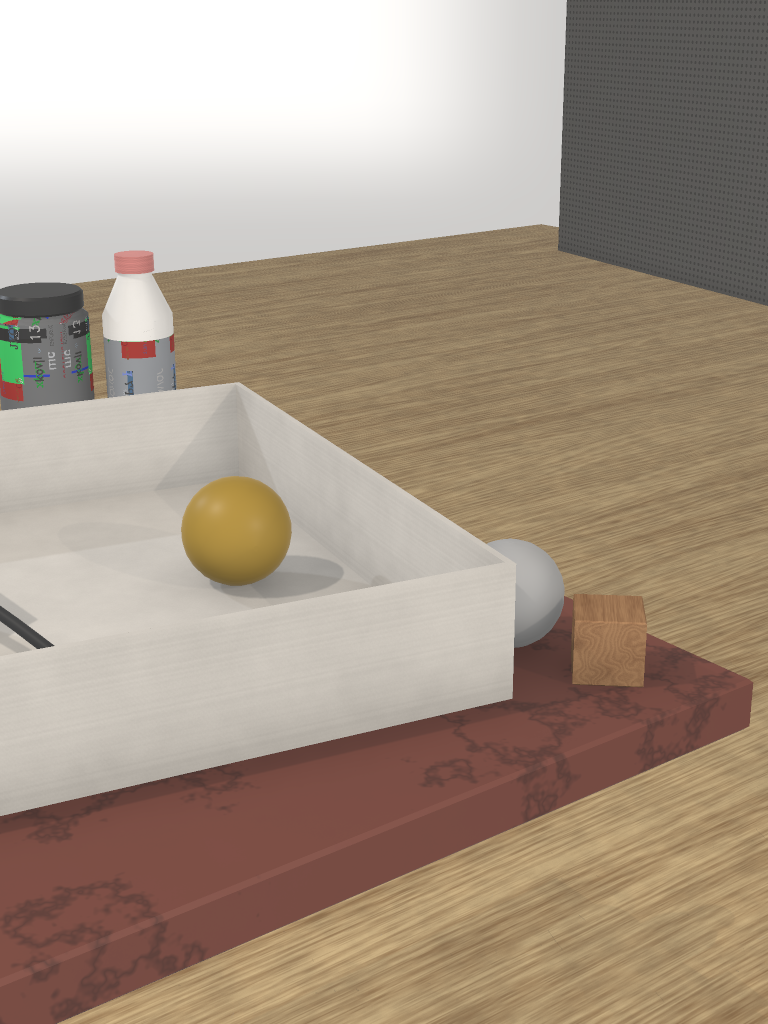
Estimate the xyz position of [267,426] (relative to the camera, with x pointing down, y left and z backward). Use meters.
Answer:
(-0.059, 0.081, -1.026)

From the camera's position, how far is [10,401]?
3.738ft

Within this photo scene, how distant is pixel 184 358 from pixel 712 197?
2.13 meters

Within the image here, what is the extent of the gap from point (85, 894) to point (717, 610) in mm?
2227

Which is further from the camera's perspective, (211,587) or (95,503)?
(95,503)

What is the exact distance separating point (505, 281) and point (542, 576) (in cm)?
501.6

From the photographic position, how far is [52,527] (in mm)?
999

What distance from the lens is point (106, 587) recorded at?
35.40 inches

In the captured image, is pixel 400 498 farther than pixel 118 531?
No

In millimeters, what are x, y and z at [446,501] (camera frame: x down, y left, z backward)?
(-23, -139, -3281)

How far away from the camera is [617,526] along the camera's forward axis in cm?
312.5

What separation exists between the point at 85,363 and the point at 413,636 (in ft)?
1.70

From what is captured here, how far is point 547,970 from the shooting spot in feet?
5.64

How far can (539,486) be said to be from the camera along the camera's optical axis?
3376mm

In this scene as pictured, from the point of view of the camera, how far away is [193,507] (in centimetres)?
87.8

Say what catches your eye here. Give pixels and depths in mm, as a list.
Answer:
- jar (44, 346): 1118 mm
- block (608, 640): 767 mm

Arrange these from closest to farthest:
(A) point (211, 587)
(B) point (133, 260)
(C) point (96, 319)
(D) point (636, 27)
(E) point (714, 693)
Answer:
(E) point (714, 693), (A) point (211, 587), (B) point (133, 260), (C) point (96, 319), (D) point (636, 27)

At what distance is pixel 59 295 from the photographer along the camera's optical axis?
1.12 metres
